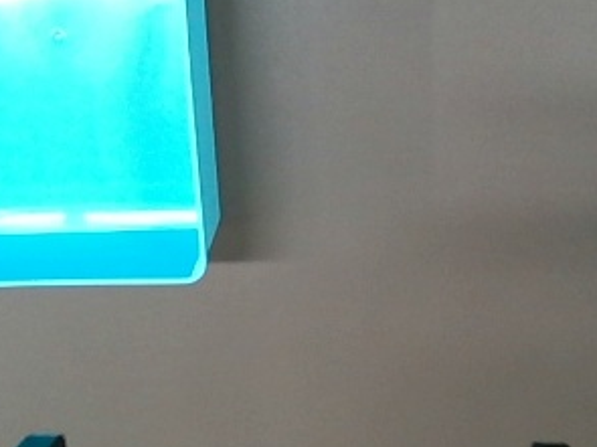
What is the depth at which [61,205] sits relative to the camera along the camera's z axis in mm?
622

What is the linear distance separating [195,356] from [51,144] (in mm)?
201

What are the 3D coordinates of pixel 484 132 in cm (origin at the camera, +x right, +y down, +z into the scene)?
(14.0, -6.8, 57.7)

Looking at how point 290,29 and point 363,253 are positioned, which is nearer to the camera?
point 290,29

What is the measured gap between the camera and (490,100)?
1.871ft

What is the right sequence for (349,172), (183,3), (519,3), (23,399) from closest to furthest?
(183,3) → (519,3) → (349,172) → (23,399)

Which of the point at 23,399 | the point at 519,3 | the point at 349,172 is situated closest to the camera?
the point at 519,3

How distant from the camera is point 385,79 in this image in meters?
0.57

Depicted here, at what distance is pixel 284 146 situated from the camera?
1.946 feet

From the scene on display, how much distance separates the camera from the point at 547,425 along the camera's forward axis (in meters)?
0.63

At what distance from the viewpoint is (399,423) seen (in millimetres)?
643

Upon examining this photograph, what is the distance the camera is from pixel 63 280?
53.2 cm

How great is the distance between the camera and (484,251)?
60.0cm

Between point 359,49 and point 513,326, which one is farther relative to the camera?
point 513,326

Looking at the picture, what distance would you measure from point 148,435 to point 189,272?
0.20 metres

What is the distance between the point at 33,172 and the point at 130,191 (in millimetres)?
76

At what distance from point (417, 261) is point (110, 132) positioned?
0.26 meters

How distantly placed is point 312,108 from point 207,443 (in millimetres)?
292

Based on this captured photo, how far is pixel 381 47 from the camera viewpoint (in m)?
0.57

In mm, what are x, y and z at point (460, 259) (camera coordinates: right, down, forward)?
(126, 28, 603)

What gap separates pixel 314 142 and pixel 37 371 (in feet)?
0.97

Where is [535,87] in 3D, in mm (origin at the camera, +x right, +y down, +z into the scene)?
(175, -100, 565)
